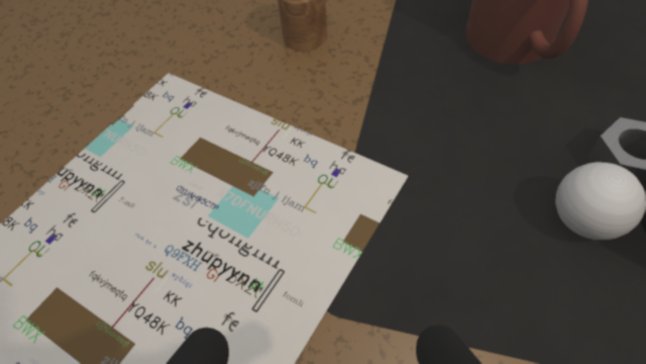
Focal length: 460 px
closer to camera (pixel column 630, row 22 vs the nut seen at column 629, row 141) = nut seen at column 629, row 141
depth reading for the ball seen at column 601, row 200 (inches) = 9.4
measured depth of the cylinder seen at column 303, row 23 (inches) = 14.0
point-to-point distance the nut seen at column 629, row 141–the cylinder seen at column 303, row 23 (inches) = 9.4
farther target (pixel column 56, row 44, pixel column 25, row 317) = pixel column 56, row 44
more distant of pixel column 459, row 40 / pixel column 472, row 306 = pixel column 459, row 40
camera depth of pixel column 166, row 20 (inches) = 16.2
